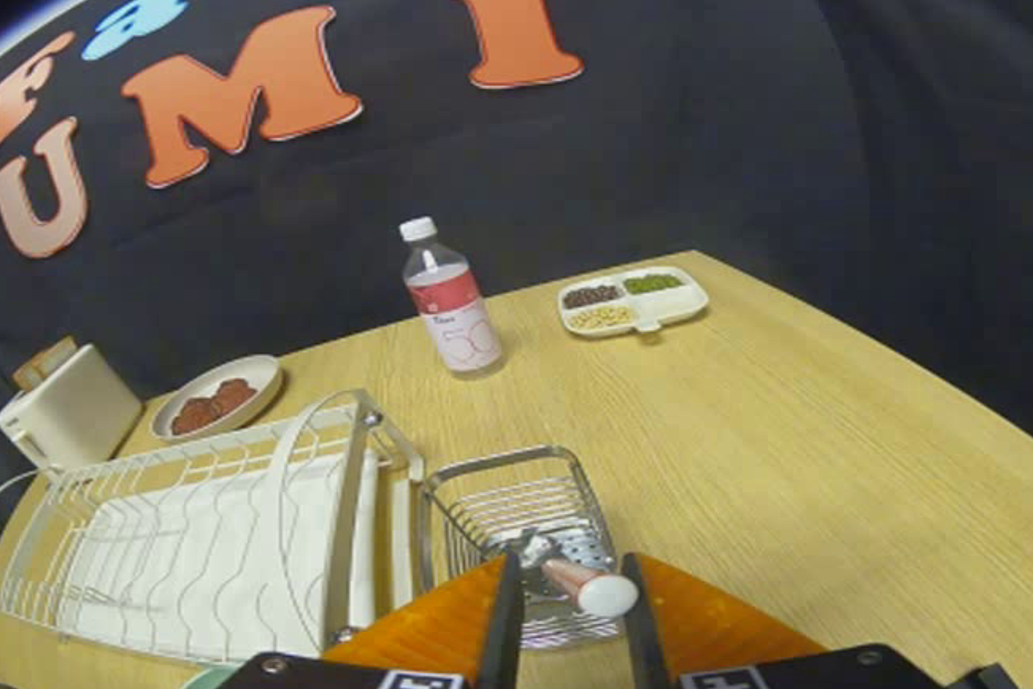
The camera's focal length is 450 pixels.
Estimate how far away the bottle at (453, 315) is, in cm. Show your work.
Physical size ~ 15.3 cm
Edges: (415, 219), (475, 370)
Size in pixels = sqrt((475 - 415)**2 + (370 - 219)**2) = 162 px
Distance from the camera = focal length * physical size / size in pixels = 450 * 15.3 / 162 = 42.5 cm
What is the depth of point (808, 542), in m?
0.209
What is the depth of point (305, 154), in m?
0.494
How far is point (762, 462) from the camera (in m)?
0.270
